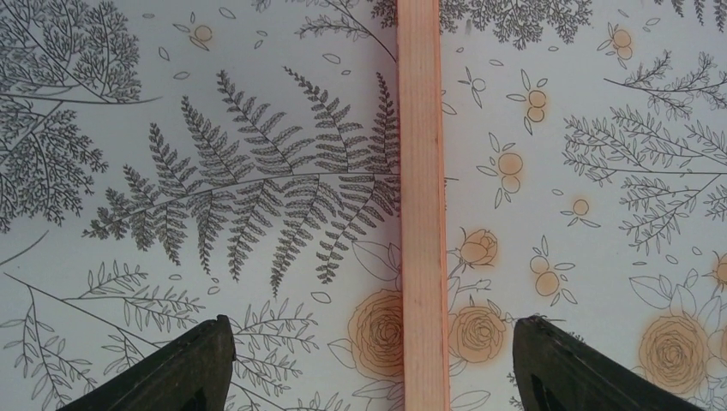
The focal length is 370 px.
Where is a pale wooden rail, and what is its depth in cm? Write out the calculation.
Position in the image: (417, 32)
Opposite edges: (401, 205), (443, 205)
Apparent size = 443 - 401 = 42 px
True size ≈ 1.9 cm
Depth = focal length × true size / apparent size = 370 × 1.9 / 42 = 16.7 cm
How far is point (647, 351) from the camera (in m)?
0.184
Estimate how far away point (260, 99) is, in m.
0.167
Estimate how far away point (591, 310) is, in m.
0.181
